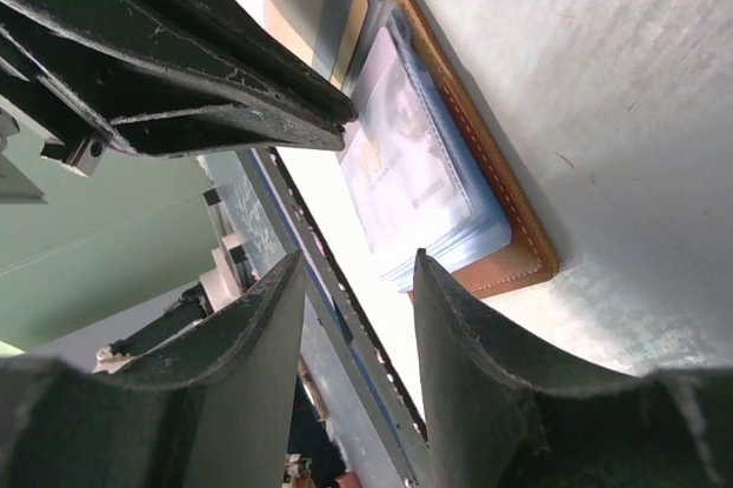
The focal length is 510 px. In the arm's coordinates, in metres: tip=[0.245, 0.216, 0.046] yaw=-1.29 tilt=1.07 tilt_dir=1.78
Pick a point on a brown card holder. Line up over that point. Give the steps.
Brown card holder: at (522, 265)
Spot straight below the gripper: (429, 231)
Error right in the image: about 0.029 m
Error up in the image: about 0.013 m, after correcting for the viewing angle (in raw pixels, the point is below the landing spot)
Image right, in the arm's axes = (cos(yaw), sin(yaw)) = (cos(-1.29), sin(-1.29)) = (0.277, -0.961)
Image up, in the arm's axes = (-sin(yaw), cos(yaw)) = (0.961, 0.277)
Move = error right * image right + error up * image up = 0.029 * (0.277, -0.961) + 0.013 * (0.961, 0.277) = (0.021, -0.024) m
Goal = tip + move = (0.245, 0.216) + (0.021, -0.024) = (0.266, 0.192) m
Length of the move = sqrt(0.021^2 + (-0.024)^2) = 0.032 m
Lined up already (within 0.02 m)? 0.032 >= 0.02, so no
